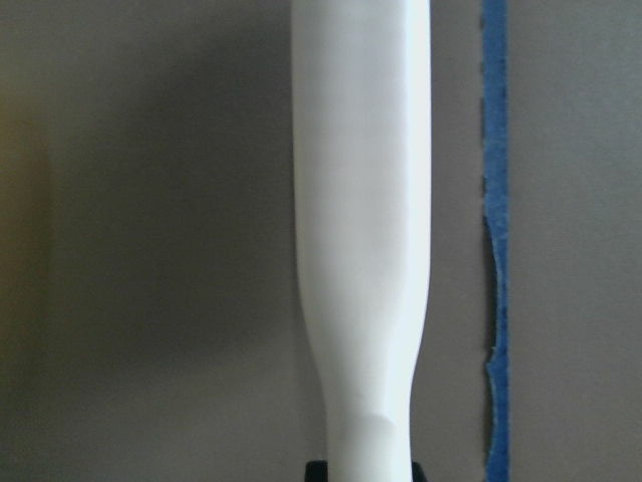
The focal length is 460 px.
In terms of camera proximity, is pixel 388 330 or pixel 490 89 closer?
pixel 388 330

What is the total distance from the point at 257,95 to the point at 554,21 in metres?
0.123

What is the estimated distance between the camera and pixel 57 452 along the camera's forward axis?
230 mm

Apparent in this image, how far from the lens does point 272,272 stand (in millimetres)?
205

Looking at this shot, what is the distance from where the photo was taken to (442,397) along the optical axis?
199 millimetres

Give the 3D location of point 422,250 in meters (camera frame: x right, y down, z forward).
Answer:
(0.020, 0.002, 0.092)

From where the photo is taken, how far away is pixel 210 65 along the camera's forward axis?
0.655 feet

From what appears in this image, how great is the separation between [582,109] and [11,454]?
310 mm

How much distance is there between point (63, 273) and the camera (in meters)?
0.219

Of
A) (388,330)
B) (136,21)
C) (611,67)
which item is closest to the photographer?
(388,330)

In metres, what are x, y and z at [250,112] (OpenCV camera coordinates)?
(-0.031, -0.054, 0.199)

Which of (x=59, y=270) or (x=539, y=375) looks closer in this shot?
(x=539, y=375)

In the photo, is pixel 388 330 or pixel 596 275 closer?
pixel 388 330

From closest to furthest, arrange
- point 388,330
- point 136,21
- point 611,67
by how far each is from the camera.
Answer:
point 388,330 → point 611,67 → point 136,21

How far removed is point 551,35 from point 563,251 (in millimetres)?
86

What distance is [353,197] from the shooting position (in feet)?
0.282

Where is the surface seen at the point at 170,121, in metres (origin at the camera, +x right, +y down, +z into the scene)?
(-0.067, -0.052, 0.204)

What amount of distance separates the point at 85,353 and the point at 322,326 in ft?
0.579

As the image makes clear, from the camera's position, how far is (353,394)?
89 mm

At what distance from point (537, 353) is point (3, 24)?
0.280 metres

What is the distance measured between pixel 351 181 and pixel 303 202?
1.1 cm

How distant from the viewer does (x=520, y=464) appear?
19.7cm

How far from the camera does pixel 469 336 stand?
19.5cm
